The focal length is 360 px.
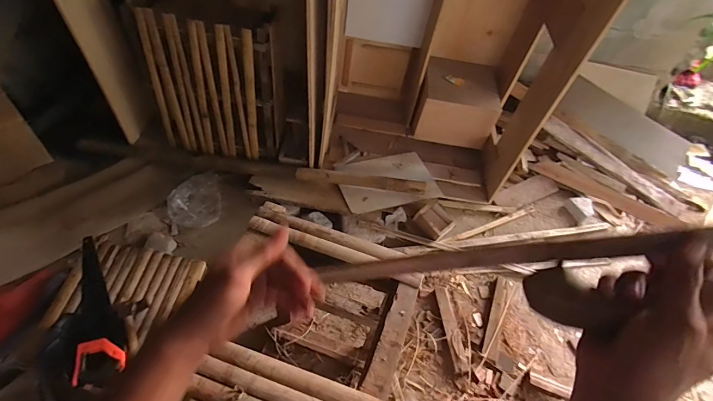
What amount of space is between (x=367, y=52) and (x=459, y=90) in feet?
1.898

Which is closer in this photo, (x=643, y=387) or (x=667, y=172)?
(x=643, y=387)

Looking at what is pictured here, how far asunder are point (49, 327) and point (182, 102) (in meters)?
1.016

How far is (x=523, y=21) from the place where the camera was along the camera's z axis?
1.741 meters

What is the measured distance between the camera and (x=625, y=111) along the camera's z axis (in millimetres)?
2131

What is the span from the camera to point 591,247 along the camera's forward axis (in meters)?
0.294

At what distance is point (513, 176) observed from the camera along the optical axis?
1989 mm

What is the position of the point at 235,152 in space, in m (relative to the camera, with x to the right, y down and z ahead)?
(-0.592, -0.237, 1.791)

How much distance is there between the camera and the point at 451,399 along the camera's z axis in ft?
4.453

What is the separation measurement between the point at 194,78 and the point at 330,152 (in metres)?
0.714

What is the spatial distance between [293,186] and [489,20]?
4.143ft

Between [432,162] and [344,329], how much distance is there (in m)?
1.000

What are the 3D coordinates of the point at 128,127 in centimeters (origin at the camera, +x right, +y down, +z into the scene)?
(-109.7, -34.9, 175.3)

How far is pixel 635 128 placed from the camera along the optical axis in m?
2.167

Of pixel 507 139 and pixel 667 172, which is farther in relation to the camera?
pixel 667 172

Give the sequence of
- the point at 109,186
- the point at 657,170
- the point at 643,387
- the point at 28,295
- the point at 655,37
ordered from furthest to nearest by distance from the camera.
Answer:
the point at 657,170
the point at 655,37
the point at 109,186
the point at 28,295
the point at 643,387

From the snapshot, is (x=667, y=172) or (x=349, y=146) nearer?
(x=349, y=146)

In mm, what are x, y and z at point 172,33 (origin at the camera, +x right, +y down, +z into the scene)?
(-696, -632, 1382)

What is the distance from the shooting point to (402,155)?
6.508 feet

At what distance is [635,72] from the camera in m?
2.064

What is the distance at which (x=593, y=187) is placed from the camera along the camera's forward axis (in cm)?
206.8

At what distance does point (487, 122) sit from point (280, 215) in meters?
1.437

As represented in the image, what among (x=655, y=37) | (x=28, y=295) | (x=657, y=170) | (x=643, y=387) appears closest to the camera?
(x=643, y=387)
